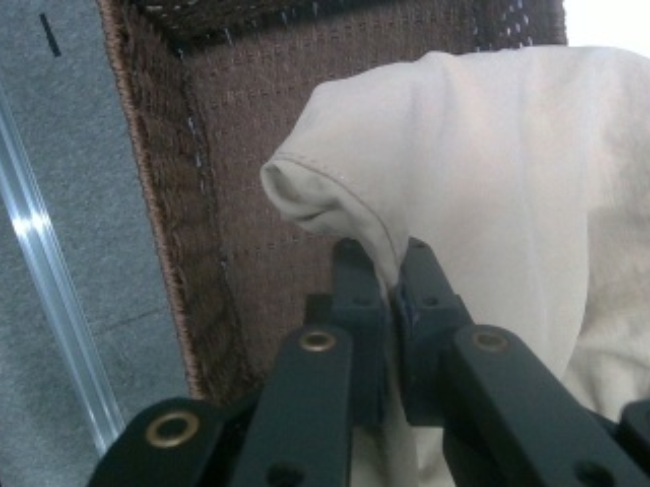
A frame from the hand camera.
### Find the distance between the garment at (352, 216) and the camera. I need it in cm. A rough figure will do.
9 centimeters.

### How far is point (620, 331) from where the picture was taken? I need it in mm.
167 millimeters.

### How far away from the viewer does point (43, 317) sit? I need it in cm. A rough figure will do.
104 centimeters.

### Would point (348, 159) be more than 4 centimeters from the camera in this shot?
Yes.

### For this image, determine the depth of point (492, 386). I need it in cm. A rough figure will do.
6 centimeters.

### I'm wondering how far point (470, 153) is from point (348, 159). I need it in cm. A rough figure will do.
6 centimeters.

